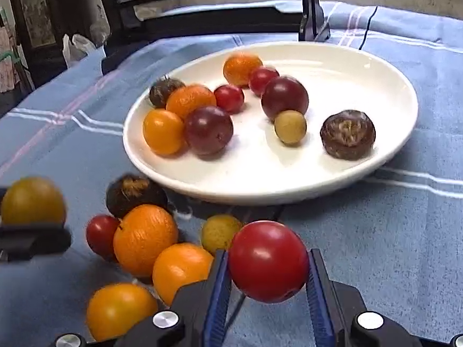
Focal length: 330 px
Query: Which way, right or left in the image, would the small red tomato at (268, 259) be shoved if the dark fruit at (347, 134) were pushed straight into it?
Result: Left.
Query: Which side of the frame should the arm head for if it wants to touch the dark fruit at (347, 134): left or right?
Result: Right.
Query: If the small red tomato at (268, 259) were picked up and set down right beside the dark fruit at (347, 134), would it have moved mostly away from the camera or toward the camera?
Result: Away from the camera.
